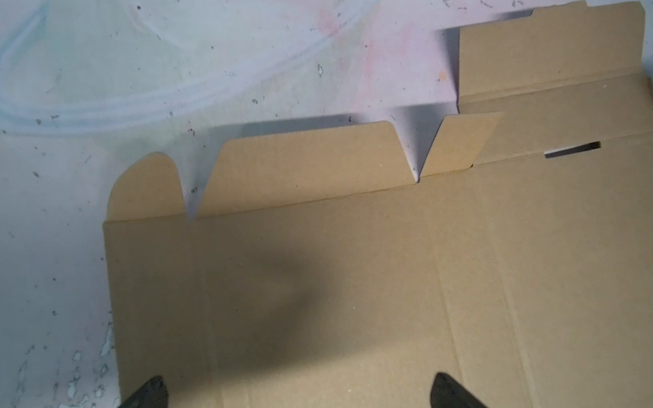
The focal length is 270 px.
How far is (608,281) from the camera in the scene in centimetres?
19.6

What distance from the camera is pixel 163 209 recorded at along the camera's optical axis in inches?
5.36

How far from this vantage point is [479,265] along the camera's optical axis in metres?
0.179

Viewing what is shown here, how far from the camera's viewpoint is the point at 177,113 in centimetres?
16.2

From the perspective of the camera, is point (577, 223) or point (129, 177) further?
point (577, 223)

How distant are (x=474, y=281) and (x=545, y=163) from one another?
3.75 inches

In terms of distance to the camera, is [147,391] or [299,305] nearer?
[147,391]

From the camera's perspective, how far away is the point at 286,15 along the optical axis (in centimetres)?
19.1

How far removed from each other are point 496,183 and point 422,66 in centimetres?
9.0

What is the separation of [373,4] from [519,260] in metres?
0.190

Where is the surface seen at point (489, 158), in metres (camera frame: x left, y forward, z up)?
(-0.108, 0.199, 0.027)

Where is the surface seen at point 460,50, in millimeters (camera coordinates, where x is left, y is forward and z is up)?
(-86, 199, 93)

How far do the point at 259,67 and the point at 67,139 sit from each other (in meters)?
0.121

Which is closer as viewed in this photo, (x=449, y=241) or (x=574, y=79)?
(x=449, y=241)

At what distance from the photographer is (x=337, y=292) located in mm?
158

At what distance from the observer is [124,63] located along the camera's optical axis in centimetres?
16.2

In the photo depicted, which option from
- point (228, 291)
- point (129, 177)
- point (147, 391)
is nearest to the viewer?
point (147, 391)

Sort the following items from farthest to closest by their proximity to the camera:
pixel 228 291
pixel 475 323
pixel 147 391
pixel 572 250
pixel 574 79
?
pixel 574 79
pixel 572 250
pixel 475 323
pixel 228 291
pixel 147 391

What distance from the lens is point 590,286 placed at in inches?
7.59

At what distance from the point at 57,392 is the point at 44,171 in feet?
0.374

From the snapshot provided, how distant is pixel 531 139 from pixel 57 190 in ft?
0.997

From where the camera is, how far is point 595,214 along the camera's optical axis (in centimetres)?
20.5

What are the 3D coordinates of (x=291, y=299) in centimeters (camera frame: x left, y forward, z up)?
(2.1, 15.1, -5.3)
